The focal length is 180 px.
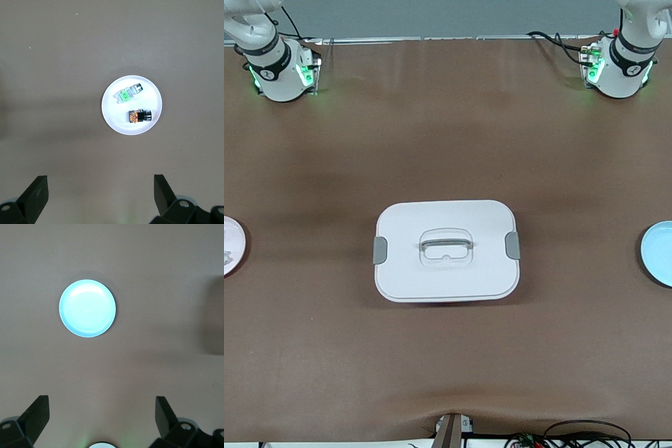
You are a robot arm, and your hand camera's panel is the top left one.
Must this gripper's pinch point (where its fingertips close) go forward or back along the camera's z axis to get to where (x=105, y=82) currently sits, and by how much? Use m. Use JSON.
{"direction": "forward", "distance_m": 0.387}

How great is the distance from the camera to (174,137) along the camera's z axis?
0.589 metres

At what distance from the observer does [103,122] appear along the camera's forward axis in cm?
57.5

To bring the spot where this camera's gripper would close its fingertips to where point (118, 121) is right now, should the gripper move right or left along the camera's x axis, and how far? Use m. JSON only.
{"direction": "right", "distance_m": 0.030}

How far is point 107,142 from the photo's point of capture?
58.8 cm

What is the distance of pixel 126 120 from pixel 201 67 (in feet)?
0.917

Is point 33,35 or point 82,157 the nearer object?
point 33,35

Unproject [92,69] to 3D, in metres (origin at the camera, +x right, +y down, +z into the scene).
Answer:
(-0.059, -0.128, 0.541)

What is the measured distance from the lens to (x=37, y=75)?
542 mm

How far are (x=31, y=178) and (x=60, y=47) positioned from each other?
0.438 metres

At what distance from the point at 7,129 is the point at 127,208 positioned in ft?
1.600

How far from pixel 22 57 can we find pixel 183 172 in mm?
634

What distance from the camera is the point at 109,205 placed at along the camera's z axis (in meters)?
0.634

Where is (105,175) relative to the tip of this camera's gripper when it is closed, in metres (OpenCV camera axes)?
(-0.013, 0.156, 0.448)

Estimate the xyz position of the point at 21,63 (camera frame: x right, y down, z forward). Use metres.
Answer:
(-0.268, -0.145, 0.533)

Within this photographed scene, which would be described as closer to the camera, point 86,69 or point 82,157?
point 86,69

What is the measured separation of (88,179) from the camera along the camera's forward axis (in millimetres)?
612

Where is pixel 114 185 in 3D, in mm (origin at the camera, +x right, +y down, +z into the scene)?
(9, 253, 619)

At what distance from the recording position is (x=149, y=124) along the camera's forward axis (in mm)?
565

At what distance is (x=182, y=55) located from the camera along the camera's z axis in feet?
1.767

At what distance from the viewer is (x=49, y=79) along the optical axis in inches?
21.44

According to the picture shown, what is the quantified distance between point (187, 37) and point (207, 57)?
0.289 ft

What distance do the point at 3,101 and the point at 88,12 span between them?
37.0 cm

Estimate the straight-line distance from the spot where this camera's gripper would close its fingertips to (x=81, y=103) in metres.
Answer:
0.415
